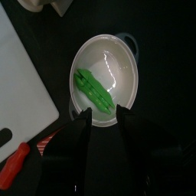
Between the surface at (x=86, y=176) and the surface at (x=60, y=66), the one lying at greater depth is the surface at (x=86, y=176).
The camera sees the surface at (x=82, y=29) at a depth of 22.7 centimeters.
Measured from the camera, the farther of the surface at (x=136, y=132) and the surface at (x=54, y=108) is the surface at (x=54, y=108).
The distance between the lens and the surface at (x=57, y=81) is 23.5 centimeters.
